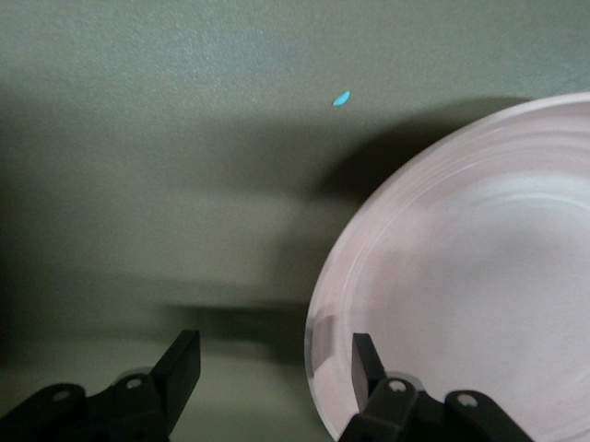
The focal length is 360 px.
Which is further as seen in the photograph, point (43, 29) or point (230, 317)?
point (230, 317)

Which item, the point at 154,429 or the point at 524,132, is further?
the point at 524,132

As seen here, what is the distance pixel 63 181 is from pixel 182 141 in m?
0.05

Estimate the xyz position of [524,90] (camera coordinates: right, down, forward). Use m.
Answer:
(0.090, -0.053, 0.140)

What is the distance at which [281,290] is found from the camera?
0.543ft

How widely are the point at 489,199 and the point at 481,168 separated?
15 mm

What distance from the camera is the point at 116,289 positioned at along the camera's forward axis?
0.16 meters

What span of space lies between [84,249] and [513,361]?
212 millimetres

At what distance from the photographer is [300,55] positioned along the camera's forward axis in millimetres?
135

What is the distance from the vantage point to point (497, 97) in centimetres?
14.1

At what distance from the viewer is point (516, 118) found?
0.14 meters

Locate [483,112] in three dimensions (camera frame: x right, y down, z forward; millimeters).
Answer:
(75, -45, 143)

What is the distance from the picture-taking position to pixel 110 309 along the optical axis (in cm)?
16.7

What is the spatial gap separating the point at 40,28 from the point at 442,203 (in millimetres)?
169

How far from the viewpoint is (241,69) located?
0.447 feet

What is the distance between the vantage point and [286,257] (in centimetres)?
16.0

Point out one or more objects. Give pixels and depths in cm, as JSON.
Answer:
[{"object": "pink plate", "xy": [478, 276], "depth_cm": 16.4}]

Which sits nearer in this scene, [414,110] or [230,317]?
[414,110]
